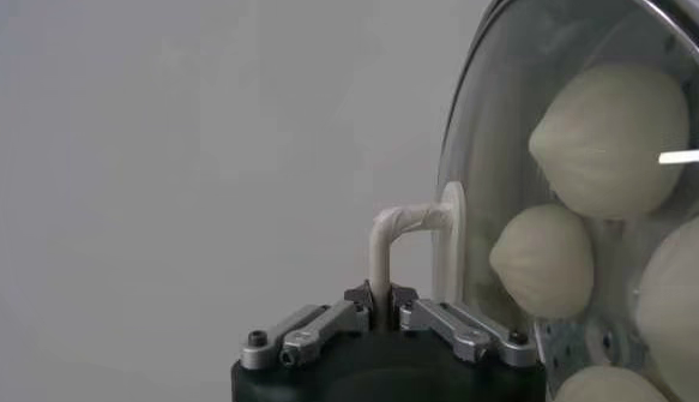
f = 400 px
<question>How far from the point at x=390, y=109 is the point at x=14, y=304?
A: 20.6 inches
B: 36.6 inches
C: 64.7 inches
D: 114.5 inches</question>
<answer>A: 20.6 inches</answer>
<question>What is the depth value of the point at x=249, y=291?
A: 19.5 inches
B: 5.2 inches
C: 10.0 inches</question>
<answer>A: 19.5 inches</answer>
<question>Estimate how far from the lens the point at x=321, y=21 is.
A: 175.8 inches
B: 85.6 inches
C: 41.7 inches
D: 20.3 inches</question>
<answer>D: 20.3 inches</answer>
